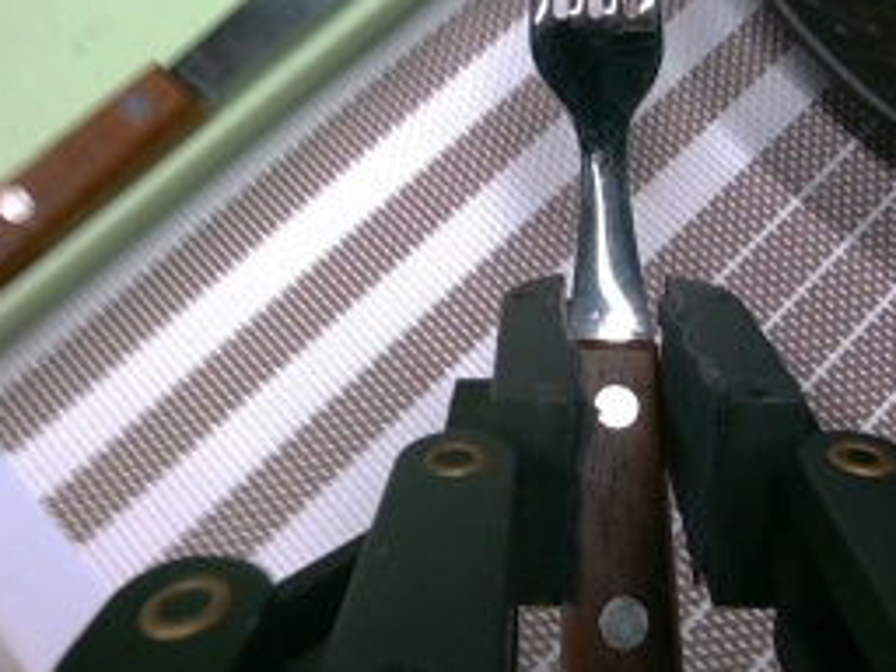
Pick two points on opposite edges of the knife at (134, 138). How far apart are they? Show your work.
True span ≈ 1.3 cm
Edges: (106, 103), (152, 160)
Apparent span = √((152 - 106)² + (160 - 103)²) = 73 px
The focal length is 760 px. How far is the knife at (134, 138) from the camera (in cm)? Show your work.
Depth = focal length · true span / apparent span = 760 · 1.3 / 73 = 13.5 cm
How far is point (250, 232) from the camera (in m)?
0.150
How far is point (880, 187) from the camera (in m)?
0.151
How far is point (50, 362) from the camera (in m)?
0.144
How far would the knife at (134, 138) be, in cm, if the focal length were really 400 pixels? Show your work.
Depth = focal length · true span / apparent span = 400 · 1.3 / 73 = 7.1 cm
